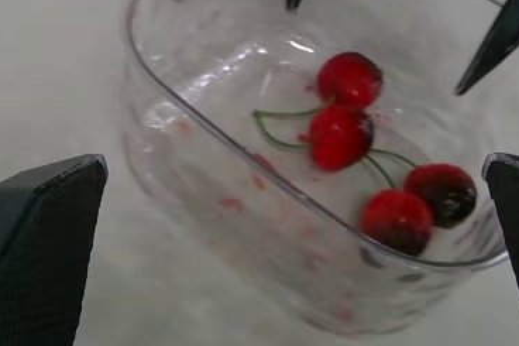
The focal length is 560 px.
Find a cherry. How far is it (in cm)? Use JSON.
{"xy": [350, 81], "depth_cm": 26.0}
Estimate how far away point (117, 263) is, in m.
0.192
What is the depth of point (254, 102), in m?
0.252
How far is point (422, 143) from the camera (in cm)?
26.7
